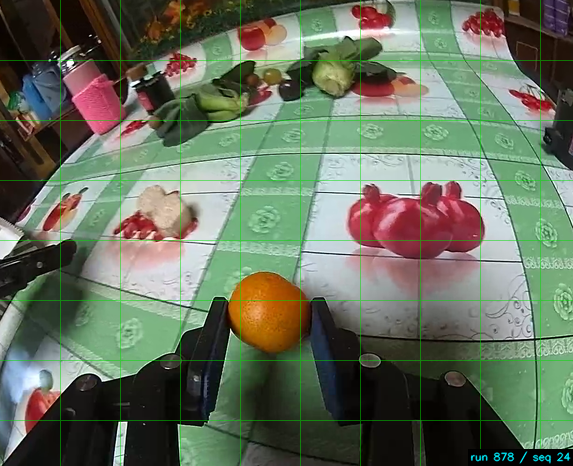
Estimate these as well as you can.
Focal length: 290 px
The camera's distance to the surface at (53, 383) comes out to 13.6cm.
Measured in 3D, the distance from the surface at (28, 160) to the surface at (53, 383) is 252.0cm.
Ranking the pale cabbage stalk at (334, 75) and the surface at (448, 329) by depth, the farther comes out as the pale cabbage stalk at (334, 75).
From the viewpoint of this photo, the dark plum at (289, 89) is 29.9cm away.
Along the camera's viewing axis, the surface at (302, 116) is 27.4cm out.
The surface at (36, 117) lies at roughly 121.8cm from the camera.
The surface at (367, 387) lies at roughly 7.1cm from the camera.
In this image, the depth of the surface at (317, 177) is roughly 20.8cm.
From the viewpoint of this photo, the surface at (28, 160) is 159.0cm away.
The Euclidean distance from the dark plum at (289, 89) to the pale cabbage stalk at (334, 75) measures 5.5cm.
